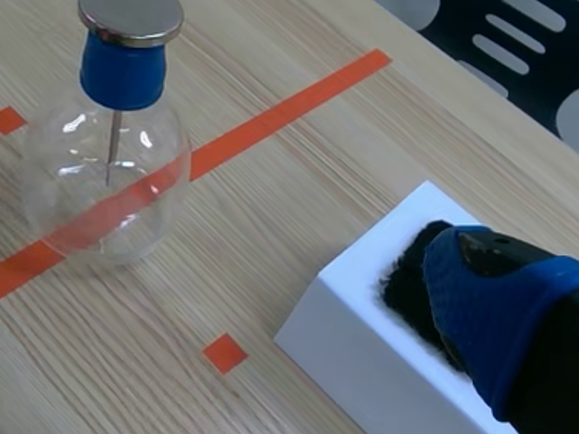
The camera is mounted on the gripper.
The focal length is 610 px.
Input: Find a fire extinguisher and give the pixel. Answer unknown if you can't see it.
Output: unknown
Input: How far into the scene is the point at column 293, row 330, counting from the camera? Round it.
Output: The point at column 293, row 330 sits about 34 cm away.
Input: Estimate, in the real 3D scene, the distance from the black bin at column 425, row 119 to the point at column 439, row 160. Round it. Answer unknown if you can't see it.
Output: unknown
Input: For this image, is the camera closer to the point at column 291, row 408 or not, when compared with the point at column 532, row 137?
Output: yes
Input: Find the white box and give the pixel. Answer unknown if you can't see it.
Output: column 411, row 394
